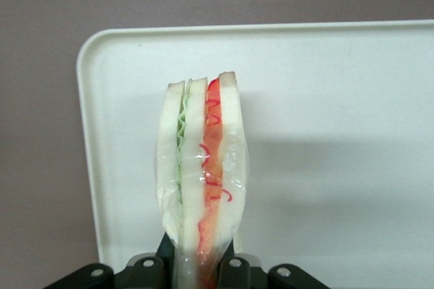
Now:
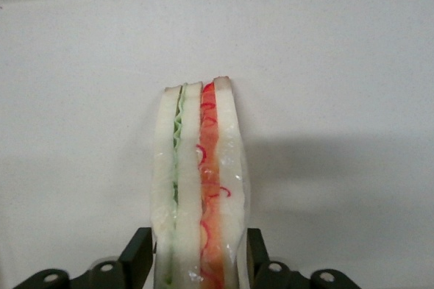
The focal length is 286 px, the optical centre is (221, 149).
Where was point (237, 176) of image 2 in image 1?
moved
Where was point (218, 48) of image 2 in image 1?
[309, 90]
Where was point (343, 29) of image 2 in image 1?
[409, 83]
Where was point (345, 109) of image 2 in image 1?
[403, 145]
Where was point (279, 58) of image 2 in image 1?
[356, 101]
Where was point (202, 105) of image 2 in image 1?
moved
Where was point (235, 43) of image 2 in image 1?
[322, 87]
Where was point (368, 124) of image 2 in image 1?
[421, 158]
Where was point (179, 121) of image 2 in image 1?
moved
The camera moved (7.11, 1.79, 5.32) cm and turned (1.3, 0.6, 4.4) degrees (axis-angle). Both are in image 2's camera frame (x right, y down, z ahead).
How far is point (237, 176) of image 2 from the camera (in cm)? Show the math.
In image 1: it moved, so can't triangulate
Depth by eye ≈ 15.1 cm
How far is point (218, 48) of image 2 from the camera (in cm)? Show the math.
In image 1: (309, 90)
Lens distortion: small
With the camera's turn undone = (309, 90) rotated by (-1.3, -0.6, -4.4) degrees = (301, 91)
Parallax in x = 301 − 218 = 83 px
Pixels from centre = 301 − 221 = 80 px
Depth = (focal length × move right − pixels from centre × move ahead) / parallax = (286 × 7.11 − 80 × 5.32) / 83 = (2033.46 − 425.6) / 83 = 1607.86 / 83 = 19.4 cm
